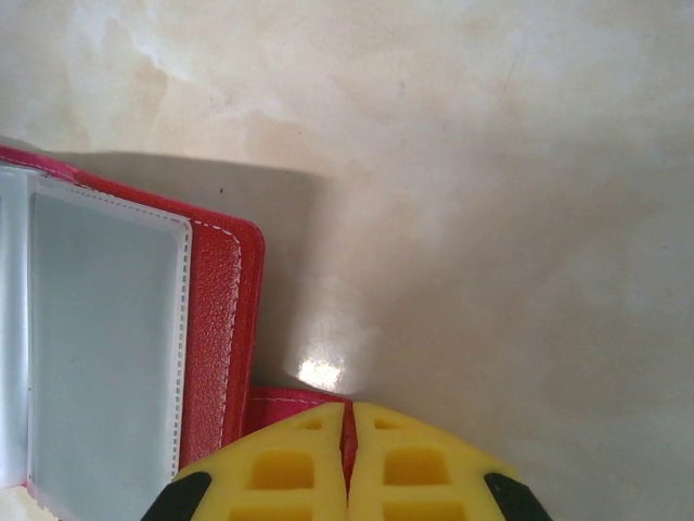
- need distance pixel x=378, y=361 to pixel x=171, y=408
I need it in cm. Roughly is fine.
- About 5 centimeters, straight-line.
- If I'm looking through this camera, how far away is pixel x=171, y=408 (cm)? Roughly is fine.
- The depth is 9 centimeters.
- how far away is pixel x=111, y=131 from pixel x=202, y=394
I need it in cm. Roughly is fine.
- Around 7 centimeters.
